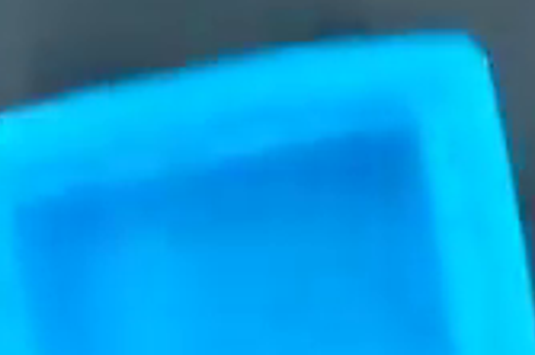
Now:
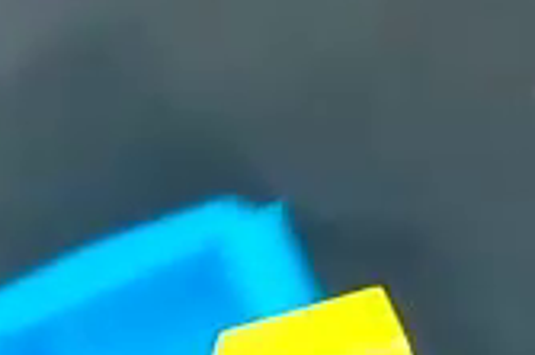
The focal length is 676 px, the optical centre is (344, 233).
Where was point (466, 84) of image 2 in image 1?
out of view
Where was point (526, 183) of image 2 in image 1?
out of view
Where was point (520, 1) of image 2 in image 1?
out of view
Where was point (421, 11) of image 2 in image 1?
out of view
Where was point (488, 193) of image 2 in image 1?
out of view
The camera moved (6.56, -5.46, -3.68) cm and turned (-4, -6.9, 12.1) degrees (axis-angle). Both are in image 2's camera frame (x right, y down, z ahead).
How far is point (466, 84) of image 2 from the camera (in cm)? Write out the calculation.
In image 1: out of view, so can't triangulate
Depth ≈ 23.8 cm
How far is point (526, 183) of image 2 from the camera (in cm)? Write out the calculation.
In image 1: out of view, so can't triangulate
Depth ≈ 23.9 cm
